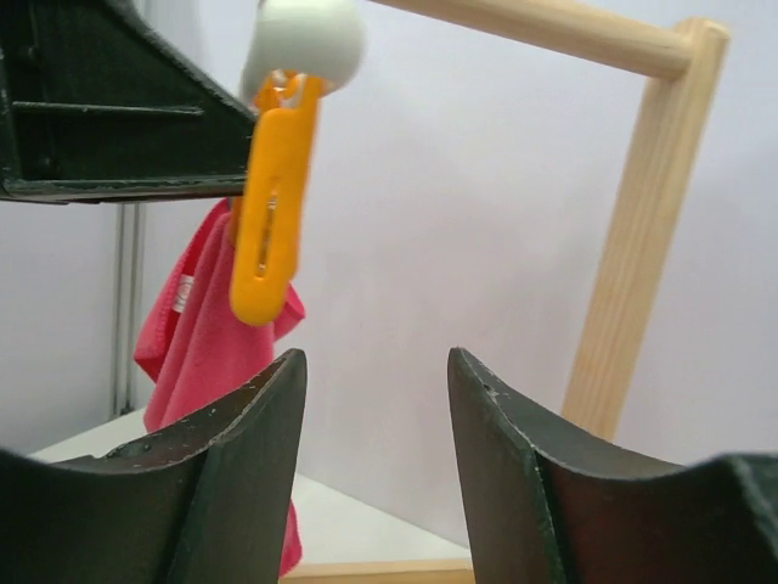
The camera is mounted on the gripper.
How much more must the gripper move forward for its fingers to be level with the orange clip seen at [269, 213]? 1.5 cm
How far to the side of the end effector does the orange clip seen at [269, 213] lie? left 2.7 cm
